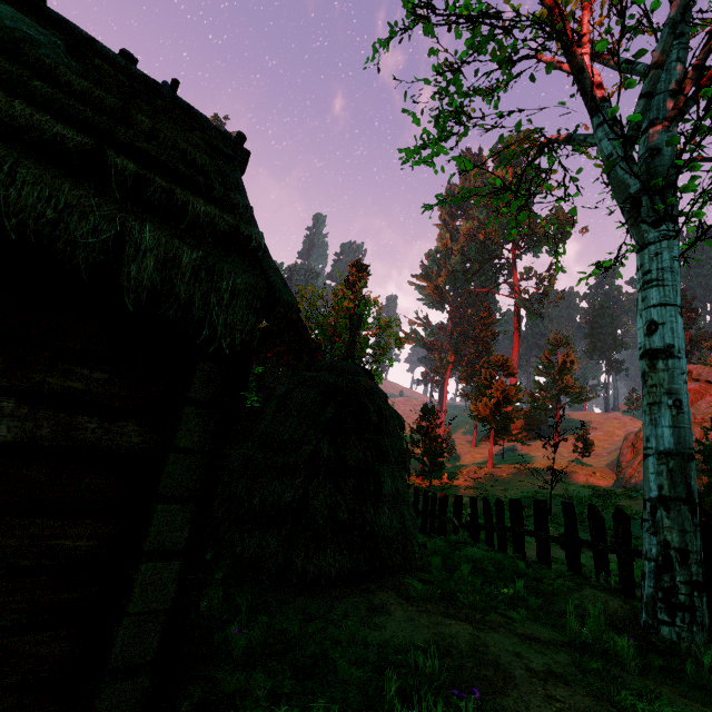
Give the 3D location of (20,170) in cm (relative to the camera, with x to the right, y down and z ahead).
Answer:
(-204, -113, 217)

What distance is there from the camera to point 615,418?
59.5 m

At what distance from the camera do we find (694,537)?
452 cm

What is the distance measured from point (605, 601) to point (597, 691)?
3386mm

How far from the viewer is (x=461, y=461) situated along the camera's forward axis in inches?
2039

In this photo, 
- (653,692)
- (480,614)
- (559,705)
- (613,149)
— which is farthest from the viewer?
(613,149)

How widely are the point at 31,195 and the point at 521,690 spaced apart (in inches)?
189

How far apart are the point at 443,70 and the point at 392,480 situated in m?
10.2

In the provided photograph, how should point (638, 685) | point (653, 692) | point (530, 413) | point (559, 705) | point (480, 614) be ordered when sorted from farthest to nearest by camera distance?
point (530, 413)
point (480, 614)
point (638, 685)
point (653, 692)
point (559, 705)

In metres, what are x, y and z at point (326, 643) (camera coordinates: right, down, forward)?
(-0.27, 2.60, 3.21)

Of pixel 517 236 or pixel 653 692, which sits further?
pixel 517 236

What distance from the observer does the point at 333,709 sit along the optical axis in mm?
2449

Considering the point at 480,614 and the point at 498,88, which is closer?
the point at 480,614

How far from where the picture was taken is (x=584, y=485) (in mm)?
26875

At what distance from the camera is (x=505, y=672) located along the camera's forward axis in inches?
113

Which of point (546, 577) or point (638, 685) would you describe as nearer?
point (638, 685)

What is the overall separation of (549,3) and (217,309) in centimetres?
793

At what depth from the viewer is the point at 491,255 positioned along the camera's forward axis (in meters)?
67.0

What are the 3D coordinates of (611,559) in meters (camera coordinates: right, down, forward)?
(8.42, 6.70, 11.74)

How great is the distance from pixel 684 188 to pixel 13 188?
7945mm

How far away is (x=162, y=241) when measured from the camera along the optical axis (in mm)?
2660

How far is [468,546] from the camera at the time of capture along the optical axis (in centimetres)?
746

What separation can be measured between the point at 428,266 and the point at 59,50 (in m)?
77.3
